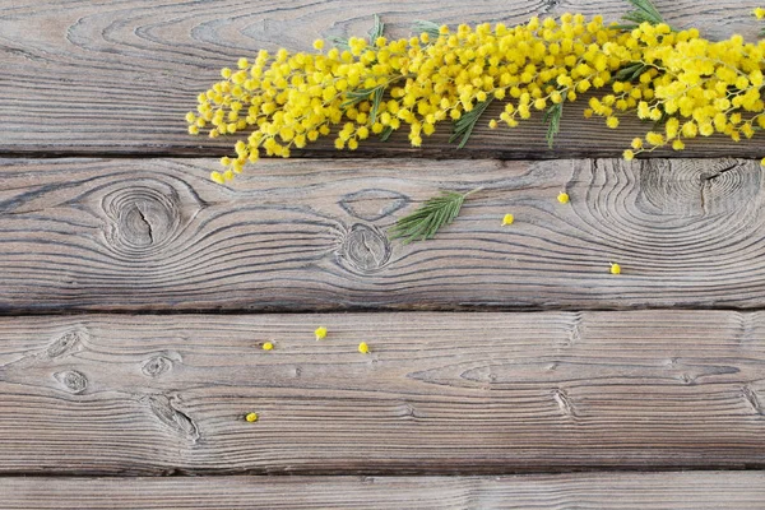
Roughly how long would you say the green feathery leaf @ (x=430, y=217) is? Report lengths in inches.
Looks like 2.8 in.
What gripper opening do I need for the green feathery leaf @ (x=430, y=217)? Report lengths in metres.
I'd say 0.021 m.
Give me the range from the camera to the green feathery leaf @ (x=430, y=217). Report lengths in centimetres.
It's about 78.8 cm away.
